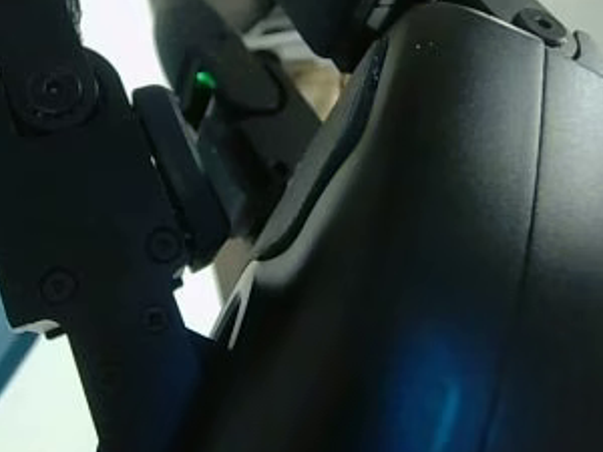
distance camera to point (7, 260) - 0.070 m
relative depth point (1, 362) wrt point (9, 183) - 0.279 m
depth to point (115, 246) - 0.073 m
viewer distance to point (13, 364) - 0.354 m
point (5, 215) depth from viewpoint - 0.070 m
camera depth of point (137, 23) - 0.558 m
